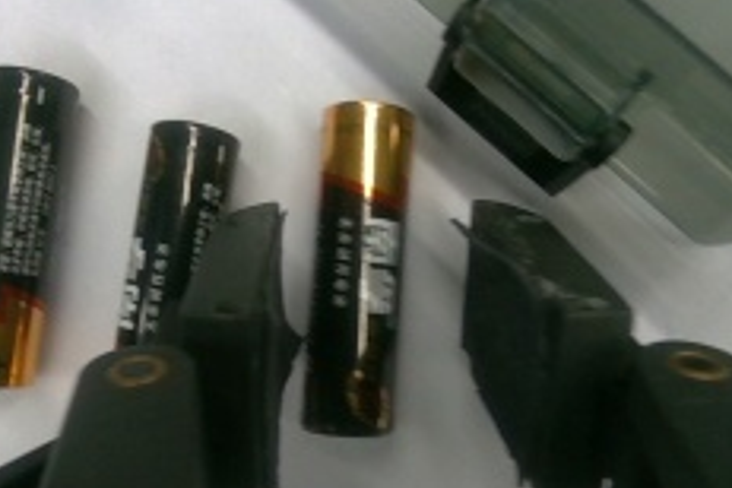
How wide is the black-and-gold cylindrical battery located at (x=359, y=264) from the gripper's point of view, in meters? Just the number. 0.013
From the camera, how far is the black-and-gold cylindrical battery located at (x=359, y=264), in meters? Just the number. 0.102
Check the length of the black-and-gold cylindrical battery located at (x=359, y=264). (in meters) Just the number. 0.050
